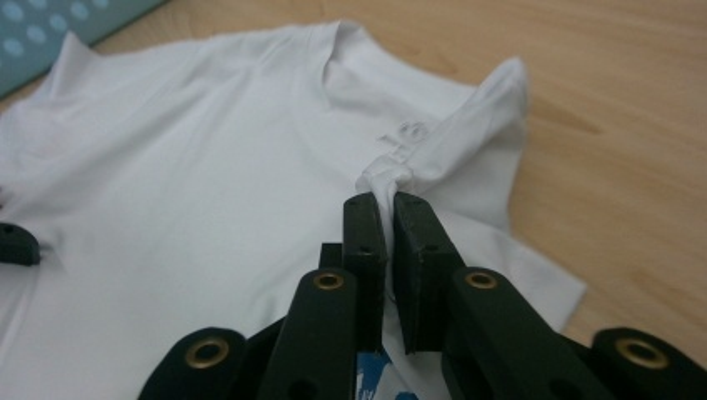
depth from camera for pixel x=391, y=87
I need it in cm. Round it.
18 cm.

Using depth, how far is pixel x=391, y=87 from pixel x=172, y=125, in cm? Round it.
12 cm.

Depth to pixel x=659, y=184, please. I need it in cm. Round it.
14 cm.

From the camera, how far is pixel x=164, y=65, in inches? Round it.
9 in.

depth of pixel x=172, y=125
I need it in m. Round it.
0.20 m.

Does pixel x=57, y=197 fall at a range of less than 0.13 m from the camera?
No.

